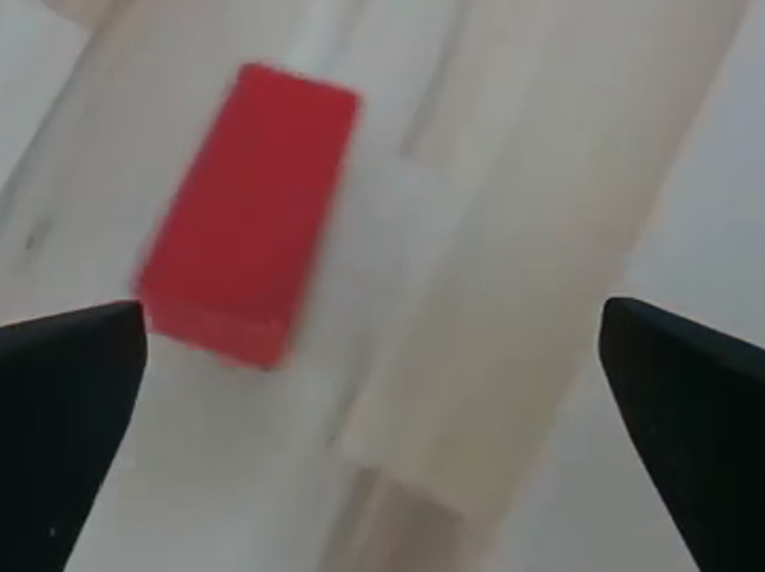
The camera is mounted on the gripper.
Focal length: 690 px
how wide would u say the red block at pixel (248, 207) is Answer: 2.9cm
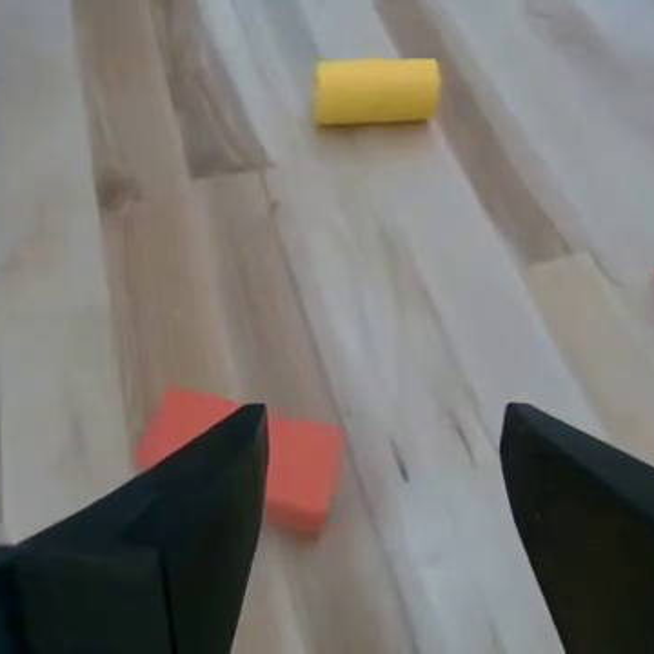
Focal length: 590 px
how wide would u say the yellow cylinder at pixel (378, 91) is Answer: 3.0cm
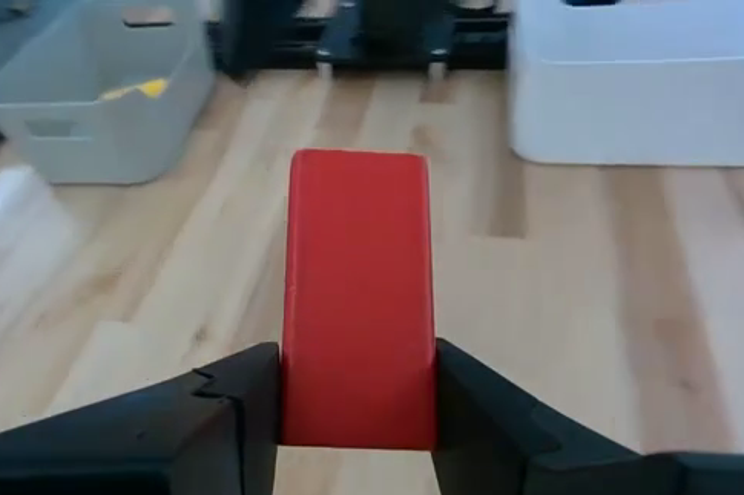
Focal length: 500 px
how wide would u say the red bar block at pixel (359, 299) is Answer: 3.0cm
